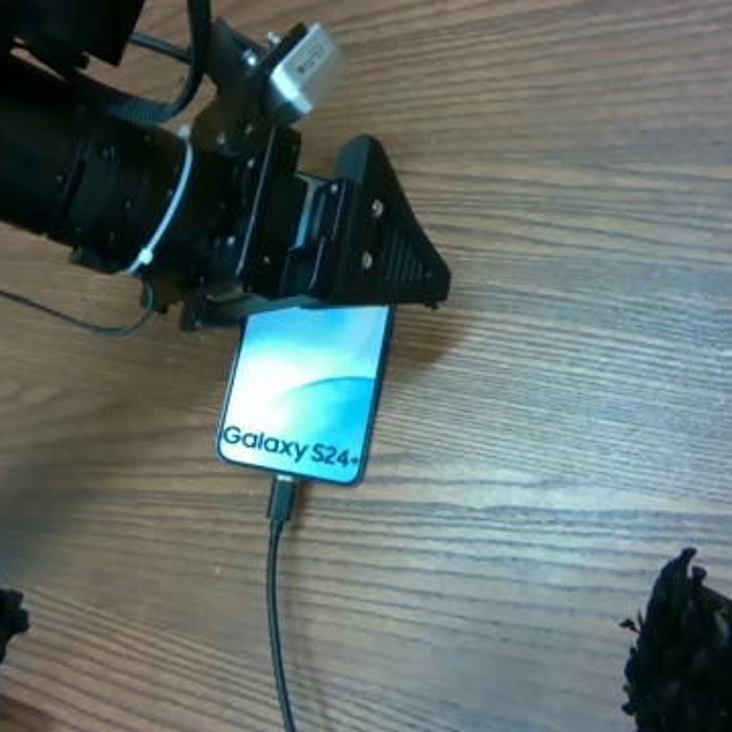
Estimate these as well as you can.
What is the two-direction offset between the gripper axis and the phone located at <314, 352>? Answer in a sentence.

The sideways and vertical offset from the gripper's axis to the phone located at <314, 352> is 0.9 cm left and 6.9 cm down.

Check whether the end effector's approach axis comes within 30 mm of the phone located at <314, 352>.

no

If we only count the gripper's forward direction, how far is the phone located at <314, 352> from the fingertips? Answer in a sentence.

To be level with the phone located at <314, 352>, the gripper must still advance 24.8 cm.

